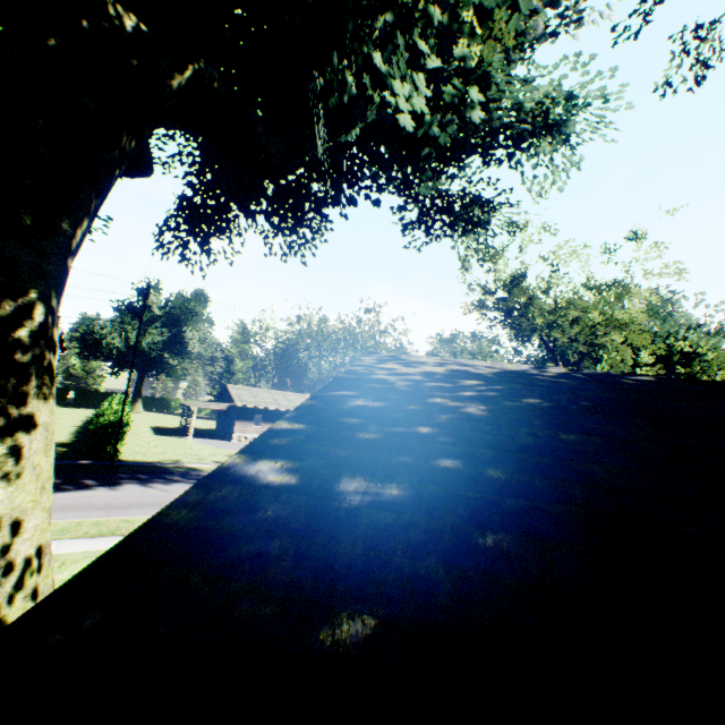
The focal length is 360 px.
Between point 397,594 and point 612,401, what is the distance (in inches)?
172

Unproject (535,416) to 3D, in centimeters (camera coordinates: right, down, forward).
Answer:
(188, 59, 395)

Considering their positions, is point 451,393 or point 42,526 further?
point 42,526

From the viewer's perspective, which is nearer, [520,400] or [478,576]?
[478,576]

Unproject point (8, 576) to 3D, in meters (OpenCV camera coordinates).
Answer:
(-6.74, 4.07, 6.91)

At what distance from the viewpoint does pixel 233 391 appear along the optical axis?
45281 millimetres

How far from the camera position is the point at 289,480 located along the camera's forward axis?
7.97 feet

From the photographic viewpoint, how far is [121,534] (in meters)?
13.1

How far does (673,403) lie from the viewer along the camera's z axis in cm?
467

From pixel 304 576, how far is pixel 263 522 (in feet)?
1.50

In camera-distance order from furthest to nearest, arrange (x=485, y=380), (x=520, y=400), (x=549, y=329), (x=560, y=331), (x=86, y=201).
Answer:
(x=560, y=331), (x=549, y=329), (x=86, y=201), (x=485, y=380), (x=520, y=400)

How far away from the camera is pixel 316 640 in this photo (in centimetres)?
135

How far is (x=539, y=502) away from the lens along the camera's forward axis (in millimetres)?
2312

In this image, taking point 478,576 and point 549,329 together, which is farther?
point 549,329

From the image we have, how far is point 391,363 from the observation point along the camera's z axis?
642 centimetres

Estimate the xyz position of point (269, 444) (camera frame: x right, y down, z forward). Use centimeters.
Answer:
(-76, 67, 296)

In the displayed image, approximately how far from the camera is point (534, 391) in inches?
196

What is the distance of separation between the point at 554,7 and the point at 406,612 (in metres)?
8.62

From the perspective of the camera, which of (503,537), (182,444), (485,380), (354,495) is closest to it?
(503,537)

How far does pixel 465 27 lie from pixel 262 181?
21.4 metres

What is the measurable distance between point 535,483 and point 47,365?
9.68 m

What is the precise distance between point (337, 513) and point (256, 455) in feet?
3.09

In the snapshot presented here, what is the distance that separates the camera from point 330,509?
7.03 ft
